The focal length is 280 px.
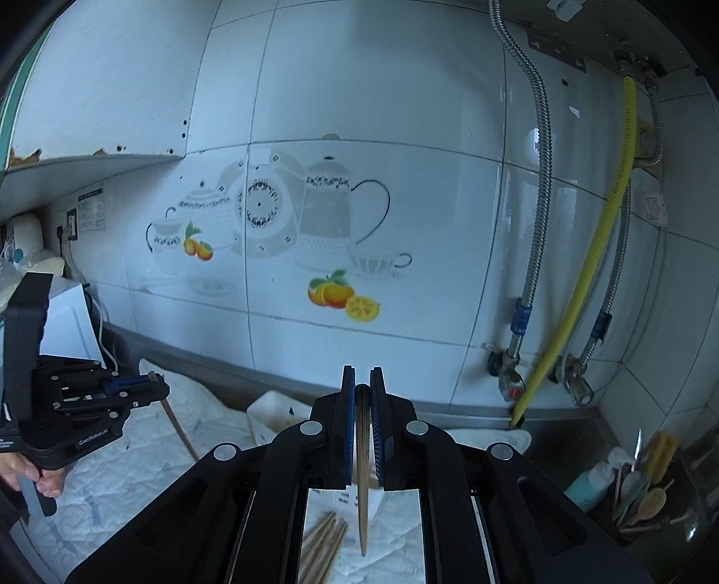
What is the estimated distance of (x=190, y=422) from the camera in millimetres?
424

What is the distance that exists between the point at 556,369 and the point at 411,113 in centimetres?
41.9

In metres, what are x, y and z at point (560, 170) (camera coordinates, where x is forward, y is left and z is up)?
(0.255, -0.260, 0.174)

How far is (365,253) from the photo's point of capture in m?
0.342

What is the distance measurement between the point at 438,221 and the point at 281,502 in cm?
32.2

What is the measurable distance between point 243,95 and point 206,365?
1.462 feet

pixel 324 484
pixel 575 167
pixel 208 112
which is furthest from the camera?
pixel 208 112

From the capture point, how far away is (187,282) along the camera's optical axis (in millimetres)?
403

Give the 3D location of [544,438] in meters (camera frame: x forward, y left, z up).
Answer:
(0.372, -0.334, -0.240)

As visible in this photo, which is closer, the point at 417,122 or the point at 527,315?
the point at 417,122

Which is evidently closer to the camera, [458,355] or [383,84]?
[383,84]

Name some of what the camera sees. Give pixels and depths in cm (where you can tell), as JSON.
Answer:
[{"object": "teal bottle", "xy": [589, 485]}, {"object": "yellow hose", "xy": [584, 279], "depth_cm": 24.7}]

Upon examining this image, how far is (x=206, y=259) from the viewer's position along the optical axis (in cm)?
38.1

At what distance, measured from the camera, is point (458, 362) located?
37.6 cm

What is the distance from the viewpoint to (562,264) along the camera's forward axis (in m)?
0.298

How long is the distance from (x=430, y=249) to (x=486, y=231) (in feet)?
0.250

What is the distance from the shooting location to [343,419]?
0.082m

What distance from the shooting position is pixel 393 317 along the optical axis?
0.367m
